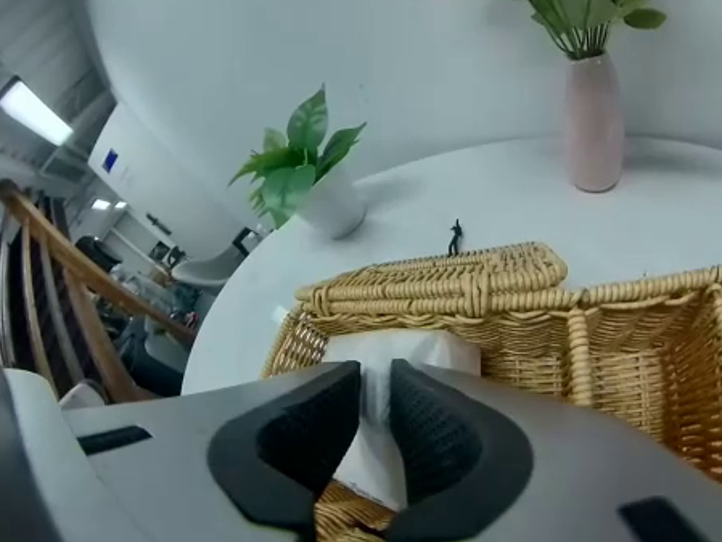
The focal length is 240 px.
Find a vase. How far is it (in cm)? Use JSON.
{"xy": [332, 208], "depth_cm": 33.4}
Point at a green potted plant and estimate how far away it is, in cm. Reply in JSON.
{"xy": [303, 179], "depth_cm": 24.9}
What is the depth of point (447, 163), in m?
0.357
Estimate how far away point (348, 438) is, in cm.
9.0
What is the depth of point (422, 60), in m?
0.285
